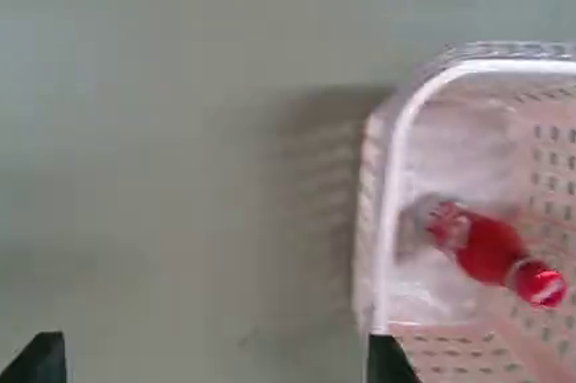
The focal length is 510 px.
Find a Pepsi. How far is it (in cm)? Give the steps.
Position in the image: (490, 252)
Edge pixels: (484, 283), (509, 226)
Apparent size = √((509 - 484)² + (283 - 226)²) = 62 px
Actual size ≈ 4.8 cm
Depth = focal length × actual size / apparent size = 510 × 4.8 / 62 = 39.5 cm
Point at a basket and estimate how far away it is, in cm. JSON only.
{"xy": [377, 233], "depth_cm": 34.2}
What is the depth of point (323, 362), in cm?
53.2
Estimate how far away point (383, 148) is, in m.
0.336
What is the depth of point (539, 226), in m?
0.469
